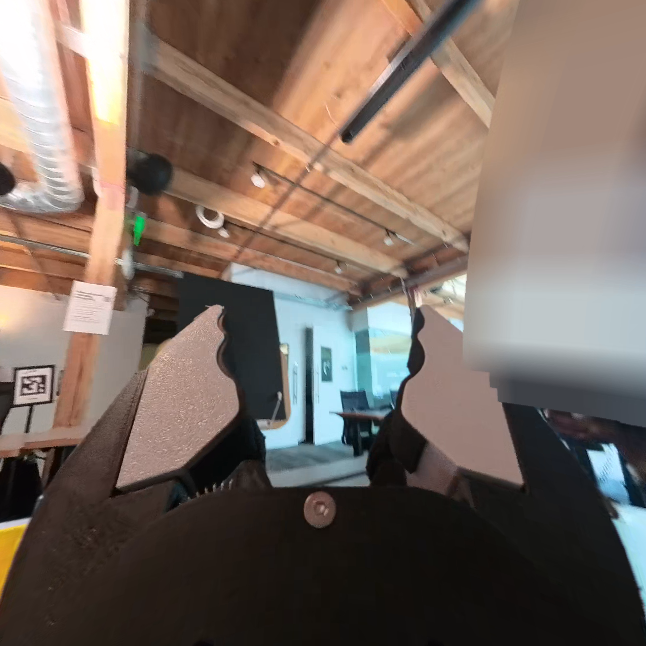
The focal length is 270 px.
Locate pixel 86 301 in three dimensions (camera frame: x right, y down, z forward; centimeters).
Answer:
(-203.5, -18.1, 233.7)

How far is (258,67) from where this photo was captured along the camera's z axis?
2.151 meters

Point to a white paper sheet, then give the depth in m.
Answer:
(88, 311), 2.330 m

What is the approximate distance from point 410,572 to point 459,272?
525.7 centimetres

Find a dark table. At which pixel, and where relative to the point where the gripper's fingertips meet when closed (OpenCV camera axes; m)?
(360,416), offset (0.369, 0.931, 2.521)

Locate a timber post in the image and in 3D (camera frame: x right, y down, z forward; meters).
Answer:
(102, 244), at (-2.024, -0.720, 2.483)

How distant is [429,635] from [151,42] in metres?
3.024

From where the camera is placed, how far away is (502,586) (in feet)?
0.134

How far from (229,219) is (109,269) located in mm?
1926

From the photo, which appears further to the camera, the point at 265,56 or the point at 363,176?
the point at 363,176

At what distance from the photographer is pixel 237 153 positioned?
9.565ft

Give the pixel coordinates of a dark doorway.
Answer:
(310, 384)

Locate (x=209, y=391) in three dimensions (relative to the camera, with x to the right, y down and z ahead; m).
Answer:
(-0.033, 0.020, 0.078)

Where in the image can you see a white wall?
(332,335)

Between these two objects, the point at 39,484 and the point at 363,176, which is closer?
the point at 39,484

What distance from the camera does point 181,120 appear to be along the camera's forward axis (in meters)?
2.562

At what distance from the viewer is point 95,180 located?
270.8 cm

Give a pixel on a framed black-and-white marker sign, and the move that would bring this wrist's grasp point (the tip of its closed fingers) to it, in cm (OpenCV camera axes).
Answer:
(34,384), offset (-229.3, 50.0, 201.1)

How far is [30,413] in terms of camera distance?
7.031ft

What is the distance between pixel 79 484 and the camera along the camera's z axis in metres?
0.057

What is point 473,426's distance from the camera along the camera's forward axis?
68 mm

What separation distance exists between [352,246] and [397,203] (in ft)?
4.150

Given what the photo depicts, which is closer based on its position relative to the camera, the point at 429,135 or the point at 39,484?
the point at 39,484
